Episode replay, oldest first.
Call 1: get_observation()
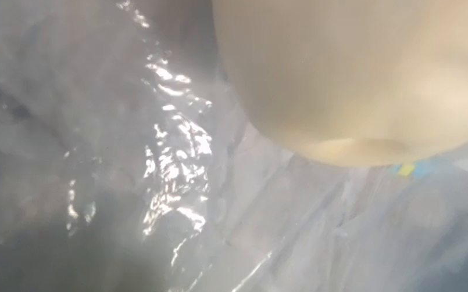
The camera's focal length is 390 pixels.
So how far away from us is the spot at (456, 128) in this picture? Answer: 8.4 centimeters.
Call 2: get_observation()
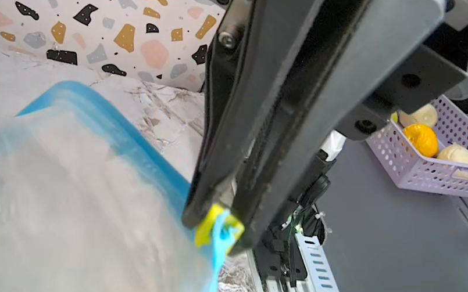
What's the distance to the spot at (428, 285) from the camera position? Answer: 65.9 centimeters.
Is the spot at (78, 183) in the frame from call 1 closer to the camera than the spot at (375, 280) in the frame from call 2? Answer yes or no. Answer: Yes.
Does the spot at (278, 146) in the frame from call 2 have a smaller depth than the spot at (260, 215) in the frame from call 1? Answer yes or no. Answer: Yes.
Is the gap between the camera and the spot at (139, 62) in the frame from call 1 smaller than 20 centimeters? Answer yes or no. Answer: Yes.
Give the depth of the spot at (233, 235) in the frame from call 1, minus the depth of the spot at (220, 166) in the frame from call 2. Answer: 5.2 centimeters.
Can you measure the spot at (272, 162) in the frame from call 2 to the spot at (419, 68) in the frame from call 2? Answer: 7.2 centimeters.
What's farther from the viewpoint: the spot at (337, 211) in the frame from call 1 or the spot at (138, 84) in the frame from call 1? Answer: The spot at (337, 211) in the frame from call 1.
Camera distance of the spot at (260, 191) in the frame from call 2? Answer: 9.5 centimeters.
